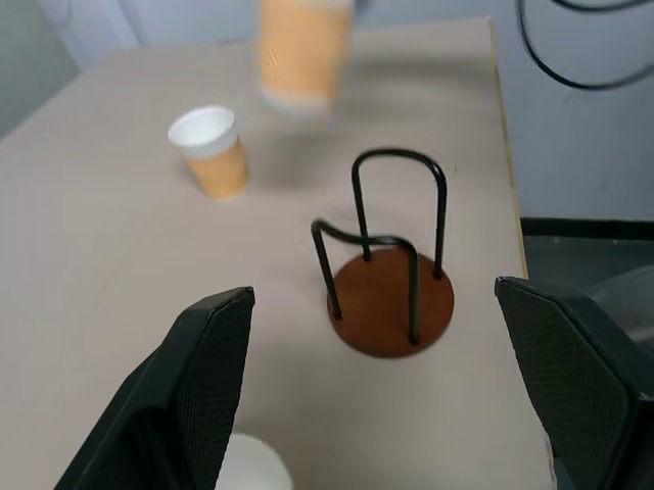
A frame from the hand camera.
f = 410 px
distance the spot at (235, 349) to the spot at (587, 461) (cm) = 6.9
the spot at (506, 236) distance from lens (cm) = 35.1
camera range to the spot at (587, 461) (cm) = 6.9
